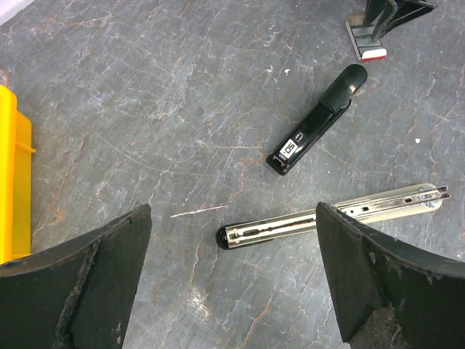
Tell me the distance between the camera and the long silver bar @ column 423, row 198. (in millimetres)
~336 mm

Which way is the long silver bar @ column 423, row 198 from the gripper, left or right?
right

